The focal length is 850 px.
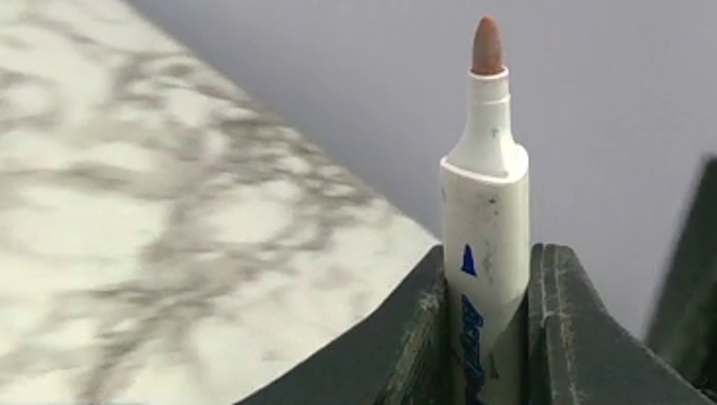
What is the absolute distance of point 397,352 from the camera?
9.6cm

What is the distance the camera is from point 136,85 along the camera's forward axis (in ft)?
2.32

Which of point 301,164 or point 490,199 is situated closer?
point 490,199

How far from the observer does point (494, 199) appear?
0.11m

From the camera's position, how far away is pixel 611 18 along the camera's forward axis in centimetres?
69.2

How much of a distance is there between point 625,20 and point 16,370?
0.51m

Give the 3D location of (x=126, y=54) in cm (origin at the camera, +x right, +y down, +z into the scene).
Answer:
(-18.2, -12.1, 73.5)

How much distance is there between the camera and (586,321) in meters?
0.10

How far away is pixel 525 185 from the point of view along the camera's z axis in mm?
114

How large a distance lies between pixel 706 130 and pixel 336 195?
32.5cm

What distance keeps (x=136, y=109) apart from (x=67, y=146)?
0.08 meters

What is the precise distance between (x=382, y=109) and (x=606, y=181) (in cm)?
21.7

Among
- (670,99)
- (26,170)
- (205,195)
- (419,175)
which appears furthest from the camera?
(419,175)

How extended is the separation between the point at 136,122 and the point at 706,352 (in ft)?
1.67

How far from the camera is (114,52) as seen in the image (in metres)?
0.73

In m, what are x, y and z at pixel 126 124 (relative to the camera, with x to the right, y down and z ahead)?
(-0.164, -0.058, 0.665)

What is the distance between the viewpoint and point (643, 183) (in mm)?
741

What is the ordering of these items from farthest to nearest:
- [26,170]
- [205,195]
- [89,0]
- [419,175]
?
[419,175], [89,0], [205,195], [26,170]

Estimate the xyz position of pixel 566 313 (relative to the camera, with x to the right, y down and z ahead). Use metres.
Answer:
(0.026, 0.014, 0.104)

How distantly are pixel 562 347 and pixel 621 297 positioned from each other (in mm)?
742

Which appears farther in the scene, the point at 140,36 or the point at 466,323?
the point at 140,36

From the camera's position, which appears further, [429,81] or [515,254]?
[429,81]

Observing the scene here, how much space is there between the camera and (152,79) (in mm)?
724
